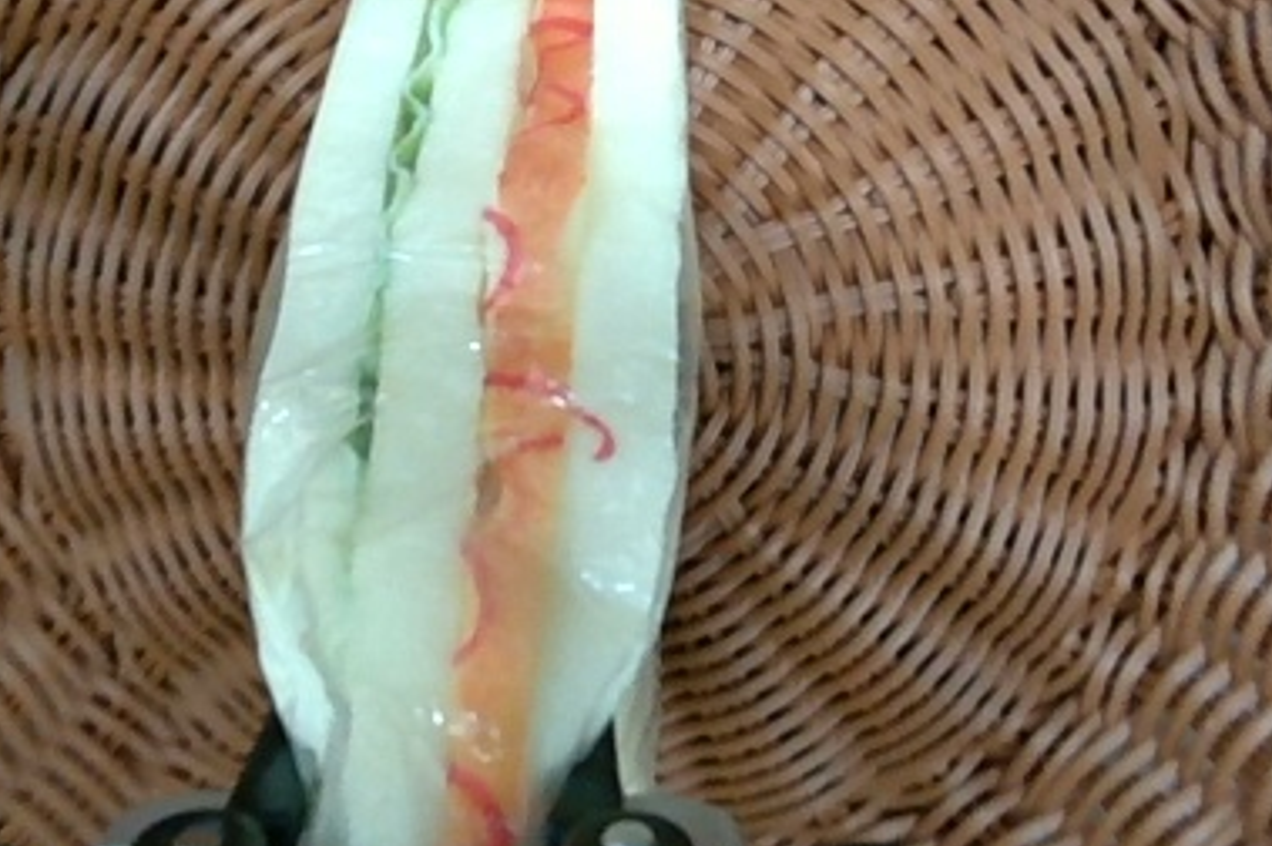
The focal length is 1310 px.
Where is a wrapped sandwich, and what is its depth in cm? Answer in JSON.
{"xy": [474, 407], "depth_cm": 14.6}
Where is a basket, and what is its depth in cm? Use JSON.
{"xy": [1079, 172], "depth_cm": 21.6}
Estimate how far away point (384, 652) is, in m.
0.133
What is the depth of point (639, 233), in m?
0.156
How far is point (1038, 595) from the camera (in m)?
0.231
